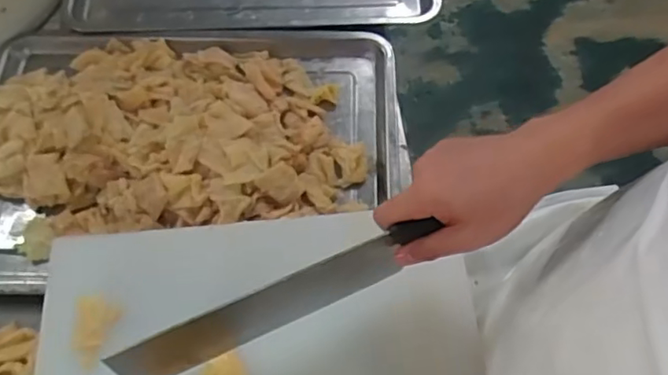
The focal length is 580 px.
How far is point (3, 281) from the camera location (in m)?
0.60

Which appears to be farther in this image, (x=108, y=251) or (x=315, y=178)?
(x=315, y=178)

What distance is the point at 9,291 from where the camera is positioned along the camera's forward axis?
1.934 ft

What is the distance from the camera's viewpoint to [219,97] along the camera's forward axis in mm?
671

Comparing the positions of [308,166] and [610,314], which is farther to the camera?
[308,166]

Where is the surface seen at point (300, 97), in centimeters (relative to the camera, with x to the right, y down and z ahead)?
(-4.0, -10.9, 69.9)

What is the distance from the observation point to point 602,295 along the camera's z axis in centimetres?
28.8

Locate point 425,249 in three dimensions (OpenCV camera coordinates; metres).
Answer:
(0.066, 0.045, 0.416)

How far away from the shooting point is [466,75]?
1.71 m

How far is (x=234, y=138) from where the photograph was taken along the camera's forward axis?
622 millimetres

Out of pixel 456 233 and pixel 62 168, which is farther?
pixel 62 168

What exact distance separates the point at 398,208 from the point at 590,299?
0.469ft

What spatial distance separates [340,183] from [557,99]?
1.23 metres

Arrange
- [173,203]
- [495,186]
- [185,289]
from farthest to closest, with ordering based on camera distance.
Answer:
[173,203] → [185,289] → [495,186]

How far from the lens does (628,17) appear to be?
182.0 centimetres

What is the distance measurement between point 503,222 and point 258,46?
44.3cm

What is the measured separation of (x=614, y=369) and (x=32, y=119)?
0.64 meters

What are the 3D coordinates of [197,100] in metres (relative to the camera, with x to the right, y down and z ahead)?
(-0.153, -0.099, 0.663)

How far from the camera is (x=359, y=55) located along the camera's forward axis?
2.390 feet

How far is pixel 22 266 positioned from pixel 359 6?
1.677 feet

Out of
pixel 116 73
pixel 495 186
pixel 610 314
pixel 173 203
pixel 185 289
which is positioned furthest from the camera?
pixel 116 73

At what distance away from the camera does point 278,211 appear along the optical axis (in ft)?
2.02

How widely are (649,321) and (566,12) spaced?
183.0 centimetres
